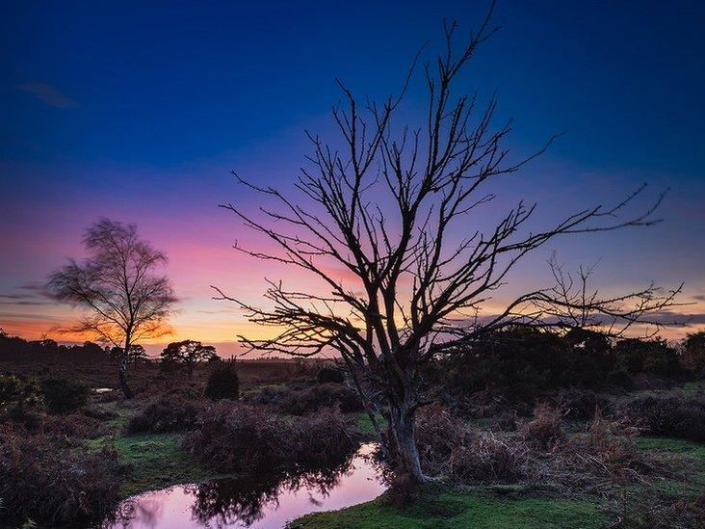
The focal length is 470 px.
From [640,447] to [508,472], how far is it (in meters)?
4.06

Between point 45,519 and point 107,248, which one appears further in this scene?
point 107,248

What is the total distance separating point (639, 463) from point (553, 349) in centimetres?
956

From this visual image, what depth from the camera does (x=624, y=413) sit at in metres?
10.5

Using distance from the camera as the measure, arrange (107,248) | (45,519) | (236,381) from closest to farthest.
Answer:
(45,519), (236,381), (107,248)

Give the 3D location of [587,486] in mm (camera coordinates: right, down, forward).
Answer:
(3512, 3303, 6785)

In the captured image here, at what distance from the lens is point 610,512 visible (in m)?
5.77

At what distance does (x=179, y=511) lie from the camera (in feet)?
24.6

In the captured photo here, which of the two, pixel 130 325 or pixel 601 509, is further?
pixel 130 325

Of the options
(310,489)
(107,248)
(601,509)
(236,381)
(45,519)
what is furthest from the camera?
(107,248)

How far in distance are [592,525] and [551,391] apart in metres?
11.1

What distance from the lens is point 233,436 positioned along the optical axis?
10.7 m

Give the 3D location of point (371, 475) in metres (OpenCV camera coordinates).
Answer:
(0.40, 4.29, 9.49)

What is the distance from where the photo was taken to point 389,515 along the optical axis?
5749 millimetres

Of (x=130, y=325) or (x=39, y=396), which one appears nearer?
(x=39, y=396)

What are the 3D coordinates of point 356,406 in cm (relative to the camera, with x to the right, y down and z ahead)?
(21, 552, 1821)

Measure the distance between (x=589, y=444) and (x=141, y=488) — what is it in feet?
26.9

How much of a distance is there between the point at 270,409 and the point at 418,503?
11.9 m

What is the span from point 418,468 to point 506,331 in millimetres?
2248

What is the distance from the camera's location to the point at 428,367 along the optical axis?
746 inches

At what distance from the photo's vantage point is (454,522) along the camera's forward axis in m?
5.44

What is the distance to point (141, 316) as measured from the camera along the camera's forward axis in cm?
2955

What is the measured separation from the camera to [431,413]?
1053 cm
